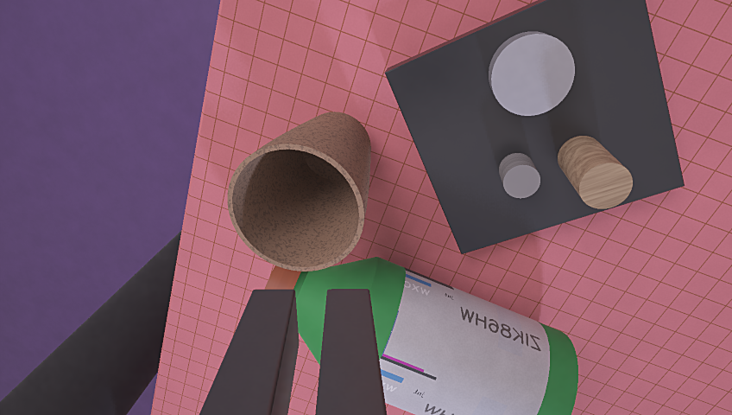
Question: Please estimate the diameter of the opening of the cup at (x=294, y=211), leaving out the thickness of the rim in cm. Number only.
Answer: 5

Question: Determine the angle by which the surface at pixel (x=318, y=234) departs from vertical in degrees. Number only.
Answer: 5

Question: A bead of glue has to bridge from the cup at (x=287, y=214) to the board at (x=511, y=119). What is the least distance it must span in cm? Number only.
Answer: 2

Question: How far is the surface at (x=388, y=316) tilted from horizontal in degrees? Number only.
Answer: 50

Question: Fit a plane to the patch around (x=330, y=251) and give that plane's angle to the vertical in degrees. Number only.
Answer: 3

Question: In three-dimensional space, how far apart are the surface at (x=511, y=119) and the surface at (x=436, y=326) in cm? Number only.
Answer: 10

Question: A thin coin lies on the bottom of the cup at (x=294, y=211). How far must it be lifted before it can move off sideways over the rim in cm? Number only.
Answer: 7

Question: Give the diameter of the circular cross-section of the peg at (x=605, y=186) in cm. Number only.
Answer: 2

